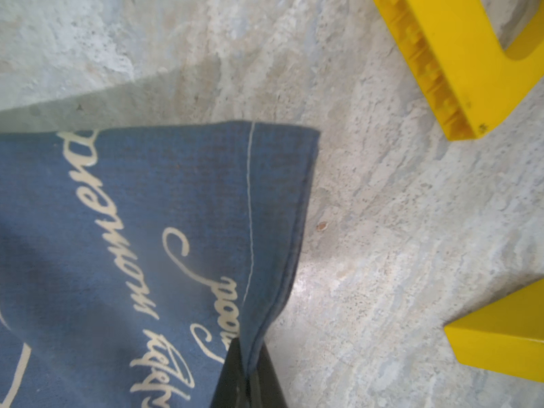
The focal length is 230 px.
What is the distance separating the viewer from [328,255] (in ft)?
0.41

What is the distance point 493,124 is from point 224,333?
0.482 ft

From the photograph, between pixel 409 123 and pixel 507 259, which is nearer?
pixel 409 123

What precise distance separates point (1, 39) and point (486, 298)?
268 millimetres

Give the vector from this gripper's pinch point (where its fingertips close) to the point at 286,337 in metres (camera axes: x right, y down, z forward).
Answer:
(0.017, 0.019, 0.040)

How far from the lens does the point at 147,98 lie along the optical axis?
0.331ft

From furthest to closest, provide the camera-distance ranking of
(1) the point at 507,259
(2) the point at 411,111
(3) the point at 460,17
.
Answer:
(1) the point at 507,259, (2) the point at 411,111, (3) the point at 460,17

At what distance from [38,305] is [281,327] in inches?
5.18

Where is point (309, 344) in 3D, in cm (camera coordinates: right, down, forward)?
(2.1, 7.7, 13.6)

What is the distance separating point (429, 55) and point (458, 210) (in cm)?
7.1

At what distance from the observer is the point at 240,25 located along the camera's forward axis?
9.9cm

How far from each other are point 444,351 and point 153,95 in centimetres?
20.6

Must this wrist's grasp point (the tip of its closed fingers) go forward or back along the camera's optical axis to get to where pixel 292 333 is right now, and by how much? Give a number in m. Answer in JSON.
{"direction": "forward", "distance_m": 0.040}

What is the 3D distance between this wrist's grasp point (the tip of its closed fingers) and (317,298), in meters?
0.05

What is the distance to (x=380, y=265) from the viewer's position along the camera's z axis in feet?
0.42

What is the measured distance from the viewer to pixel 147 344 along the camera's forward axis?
0.397 feet

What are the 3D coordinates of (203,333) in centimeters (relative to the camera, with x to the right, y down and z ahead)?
(-3.7, 6.6, 11.9)

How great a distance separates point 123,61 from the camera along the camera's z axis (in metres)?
0.10

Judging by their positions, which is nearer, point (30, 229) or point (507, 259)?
point (30, 229)

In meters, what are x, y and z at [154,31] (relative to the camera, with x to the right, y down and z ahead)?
(-0.051, -0.070, 0.096)

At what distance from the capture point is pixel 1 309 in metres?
0.10

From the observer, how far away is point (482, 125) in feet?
0.33

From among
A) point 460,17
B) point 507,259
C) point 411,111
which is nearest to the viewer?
point 460,17

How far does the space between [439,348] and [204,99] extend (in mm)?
184

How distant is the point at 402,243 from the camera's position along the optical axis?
0.417ft

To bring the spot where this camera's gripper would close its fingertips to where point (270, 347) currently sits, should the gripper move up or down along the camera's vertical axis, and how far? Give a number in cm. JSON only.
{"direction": "down", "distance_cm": 2.6}
